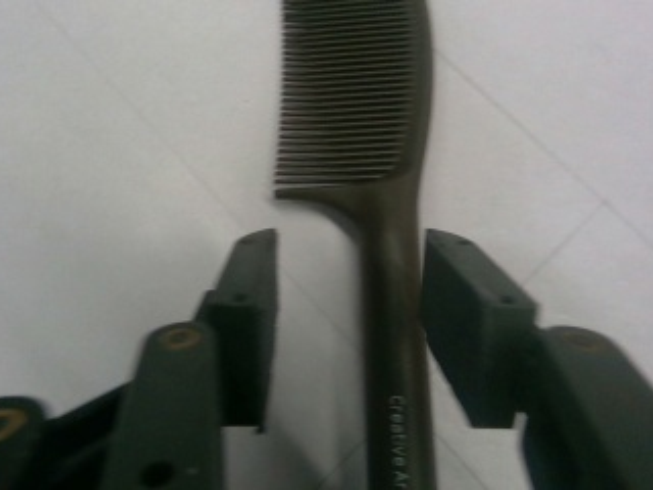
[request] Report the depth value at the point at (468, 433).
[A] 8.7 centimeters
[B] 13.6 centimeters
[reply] B
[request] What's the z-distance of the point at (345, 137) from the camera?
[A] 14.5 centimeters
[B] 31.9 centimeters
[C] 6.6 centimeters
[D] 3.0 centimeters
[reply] A
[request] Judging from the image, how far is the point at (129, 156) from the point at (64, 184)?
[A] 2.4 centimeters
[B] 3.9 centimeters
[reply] A
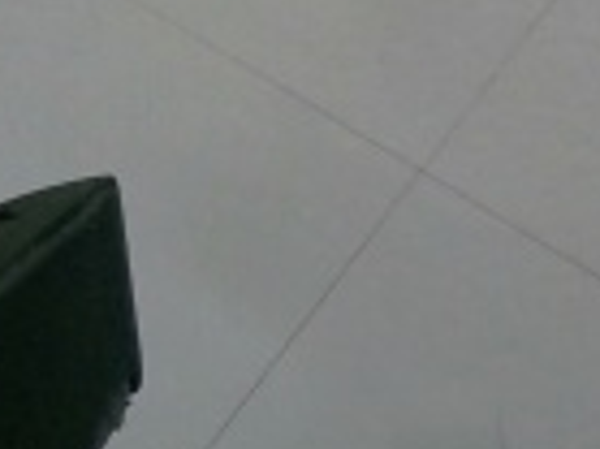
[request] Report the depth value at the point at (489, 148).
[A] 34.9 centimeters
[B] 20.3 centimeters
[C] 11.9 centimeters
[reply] B
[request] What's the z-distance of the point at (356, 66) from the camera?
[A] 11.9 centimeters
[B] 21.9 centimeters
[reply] B
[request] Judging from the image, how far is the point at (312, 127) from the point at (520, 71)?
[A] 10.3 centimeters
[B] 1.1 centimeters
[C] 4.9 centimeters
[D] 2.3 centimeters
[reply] C
